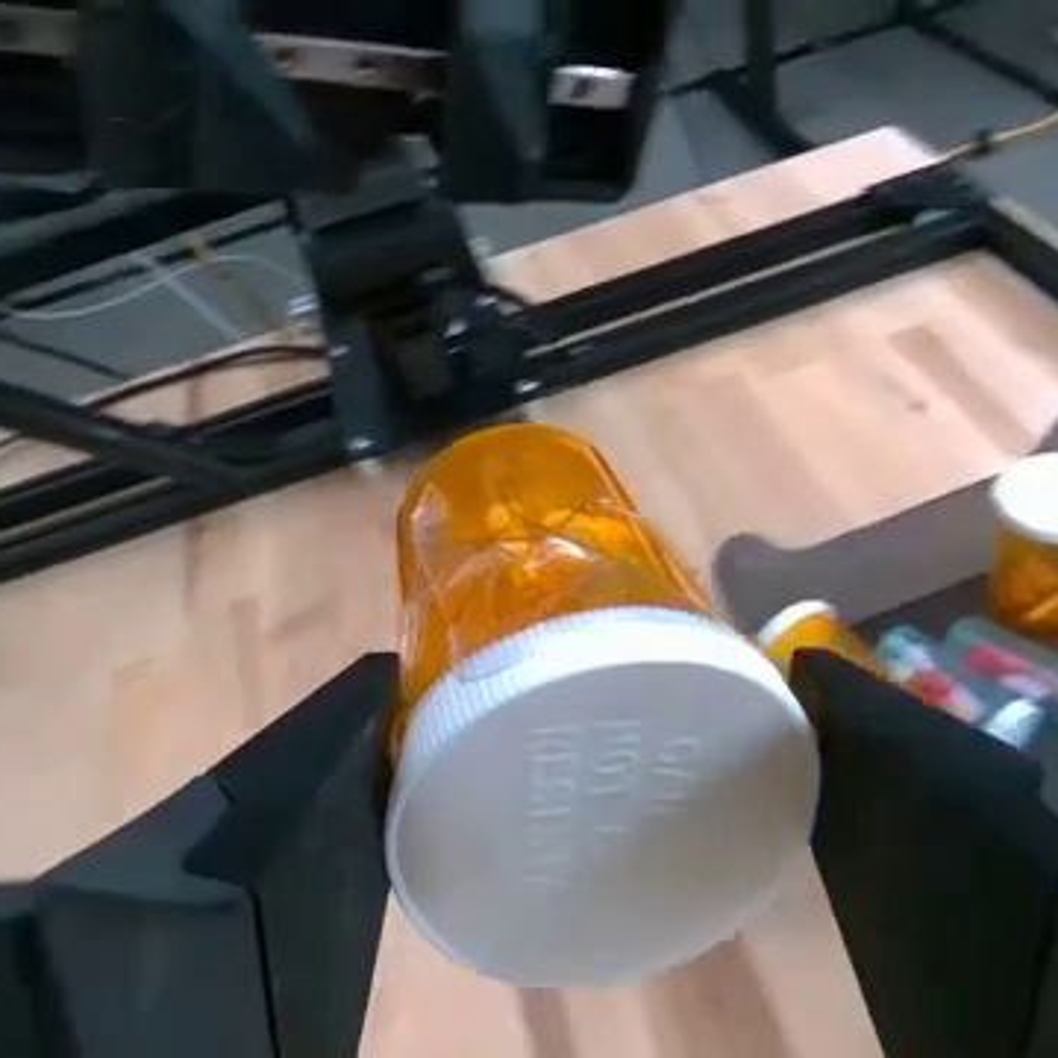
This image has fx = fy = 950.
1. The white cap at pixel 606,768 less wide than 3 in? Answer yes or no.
yes
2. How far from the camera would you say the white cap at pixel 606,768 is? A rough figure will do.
0.09 m
